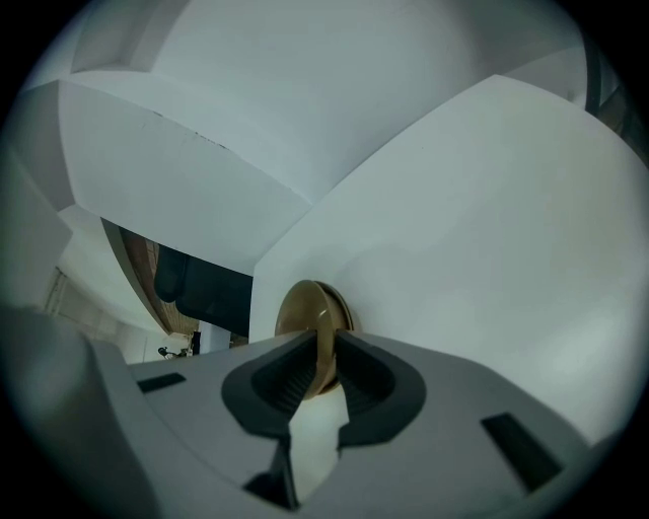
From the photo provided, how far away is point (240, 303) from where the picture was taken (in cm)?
69.4

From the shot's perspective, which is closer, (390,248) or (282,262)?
(390,248)

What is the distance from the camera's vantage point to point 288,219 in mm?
362

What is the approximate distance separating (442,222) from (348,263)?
132mm

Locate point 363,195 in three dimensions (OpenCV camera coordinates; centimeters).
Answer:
(6.6, -10.4, 24.4)

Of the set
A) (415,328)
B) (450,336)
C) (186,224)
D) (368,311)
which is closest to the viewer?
(450,336)

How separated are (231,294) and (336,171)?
2.280 ft

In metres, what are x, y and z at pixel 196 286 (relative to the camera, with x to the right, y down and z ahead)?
(-0.617, 0.143, 0.606)

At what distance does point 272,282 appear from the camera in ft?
1.191

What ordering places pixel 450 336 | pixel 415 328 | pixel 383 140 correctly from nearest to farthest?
pixel 450 336 < pixel 415 328 < pixel 383 140

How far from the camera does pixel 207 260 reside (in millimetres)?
451

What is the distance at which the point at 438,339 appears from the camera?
11.2cm

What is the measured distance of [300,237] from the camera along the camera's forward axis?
33.7cm

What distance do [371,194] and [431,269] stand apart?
0.151m

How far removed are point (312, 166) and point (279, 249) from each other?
224 mm

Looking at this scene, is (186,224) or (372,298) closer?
(372,298)

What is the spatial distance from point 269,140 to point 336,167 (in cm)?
16.4

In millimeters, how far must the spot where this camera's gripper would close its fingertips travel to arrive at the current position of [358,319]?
91

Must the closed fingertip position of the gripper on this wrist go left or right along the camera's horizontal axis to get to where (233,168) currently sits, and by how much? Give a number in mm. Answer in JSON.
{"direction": "left", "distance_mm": 160}

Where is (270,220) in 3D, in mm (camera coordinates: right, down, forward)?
(-132, -89, 357)

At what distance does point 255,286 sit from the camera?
16.98 inches

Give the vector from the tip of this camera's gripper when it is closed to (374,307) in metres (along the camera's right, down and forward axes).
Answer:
(0.066, 0.007, 0.064)

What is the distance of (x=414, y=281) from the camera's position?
0.148m

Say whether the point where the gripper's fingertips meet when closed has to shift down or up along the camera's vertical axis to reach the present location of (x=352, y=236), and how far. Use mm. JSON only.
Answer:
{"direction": "up", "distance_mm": 84}

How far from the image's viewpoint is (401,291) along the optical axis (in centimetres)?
15.5

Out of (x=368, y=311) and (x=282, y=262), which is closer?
(x=368, y=311)

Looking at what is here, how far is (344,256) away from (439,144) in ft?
0.748
